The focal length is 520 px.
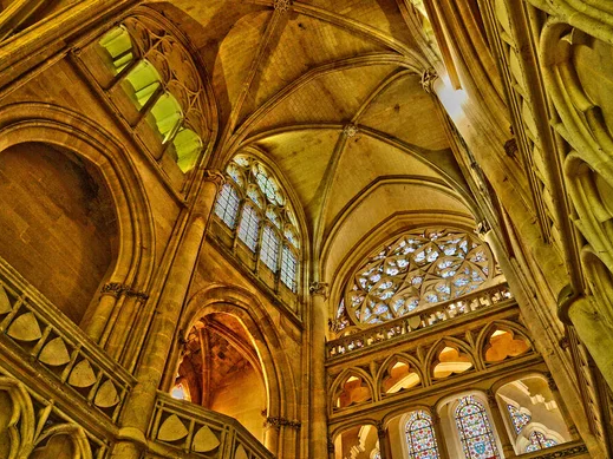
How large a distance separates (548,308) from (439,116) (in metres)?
8.22

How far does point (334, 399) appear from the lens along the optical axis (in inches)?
465

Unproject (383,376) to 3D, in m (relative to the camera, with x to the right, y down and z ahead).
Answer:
(1.74, 3.35, 11.68)

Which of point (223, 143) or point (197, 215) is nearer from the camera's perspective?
point (197, 215)

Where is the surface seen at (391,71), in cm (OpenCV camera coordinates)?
(254, -472, 1534)

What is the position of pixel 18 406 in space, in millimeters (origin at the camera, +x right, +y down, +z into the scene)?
(-2997, 1843, 5445)

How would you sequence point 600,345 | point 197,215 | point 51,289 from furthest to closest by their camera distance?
1. point 197,215
2. point 51,289
3. point 600,345

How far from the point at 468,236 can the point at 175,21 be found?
1044cm

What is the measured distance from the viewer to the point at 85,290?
865 cm

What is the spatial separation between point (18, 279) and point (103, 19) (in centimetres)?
461

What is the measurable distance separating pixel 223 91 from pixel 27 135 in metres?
7.04

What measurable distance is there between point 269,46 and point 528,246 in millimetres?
10544

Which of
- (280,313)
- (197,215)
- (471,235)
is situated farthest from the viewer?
(471,235)

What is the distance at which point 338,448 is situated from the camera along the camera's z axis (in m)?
11.7

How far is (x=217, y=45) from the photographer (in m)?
14.1

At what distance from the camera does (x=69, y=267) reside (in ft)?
28.2

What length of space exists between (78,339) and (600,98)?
20.5ft

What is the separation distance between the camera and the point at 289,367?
11794mm

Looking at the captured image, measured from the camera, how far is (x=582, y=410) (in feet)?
27.8

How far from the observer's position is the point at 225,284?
11.3 meters

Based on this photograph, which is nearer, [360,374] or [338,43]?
[360,374]

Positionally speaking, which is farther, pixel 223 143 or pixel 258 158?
pixel 258 158

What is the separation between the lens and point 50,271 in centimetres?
821
